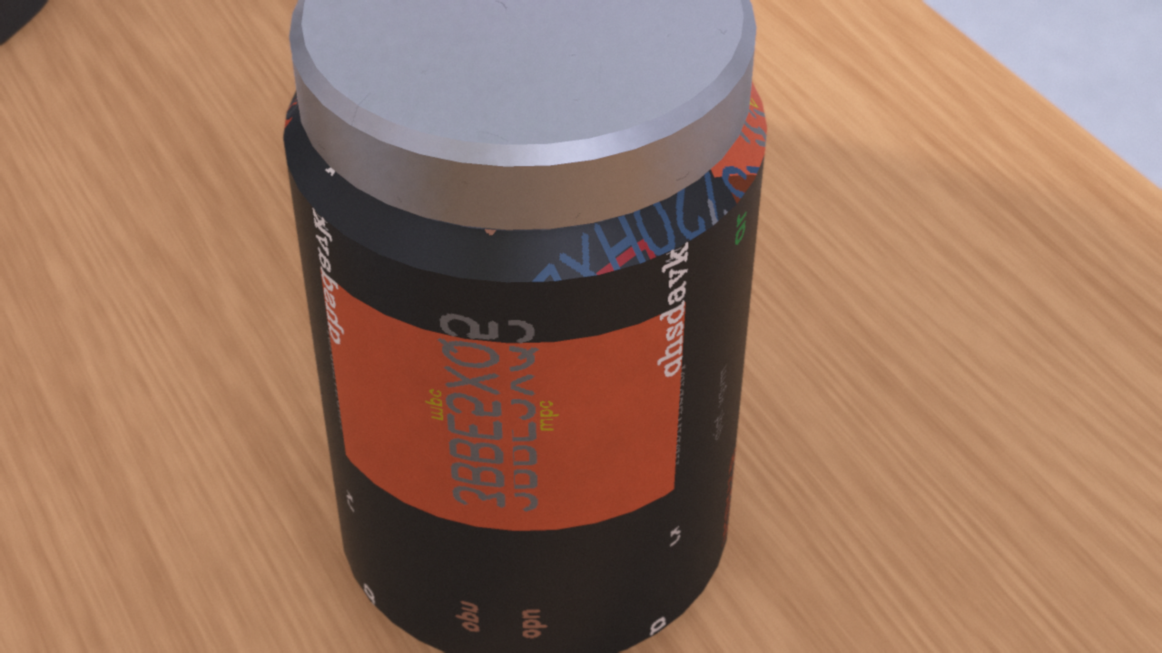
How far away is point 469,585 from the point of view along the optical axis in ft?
0.939

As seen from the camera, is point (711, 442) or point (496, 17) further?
point (711, 442)

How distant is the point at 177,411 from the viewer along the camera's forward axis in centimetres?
35.3

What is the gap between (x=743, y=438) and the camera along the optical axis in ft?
1.141

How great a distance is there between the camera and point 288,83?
0.434 metres

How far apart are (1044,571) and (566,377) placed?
12.1 cm

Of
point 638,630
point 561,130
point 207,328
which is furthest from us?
point 207,328

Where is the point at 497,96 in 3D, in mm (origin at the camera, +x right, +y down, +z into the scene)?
(-11, -31, 234)

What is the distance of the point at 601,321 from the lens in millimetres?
245

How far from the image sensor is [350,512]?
298 mm

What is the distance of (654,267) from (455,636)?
89 millimetres

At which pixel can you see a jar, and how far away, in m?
[528,303], 0.240 m

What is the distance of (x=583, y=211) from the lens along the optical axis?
23.3cm

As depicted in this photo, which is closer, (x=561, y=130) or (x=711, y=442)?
(x=561, y=130)

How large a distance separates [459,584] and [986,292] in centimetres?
15.2

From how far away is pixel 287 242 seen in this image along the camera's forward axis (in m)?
0.390

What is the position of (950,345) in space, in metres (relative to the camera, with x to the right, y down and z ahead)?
(0.079, 0.004, 0.367)

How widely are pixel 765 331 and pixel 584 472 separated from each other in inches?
4.44
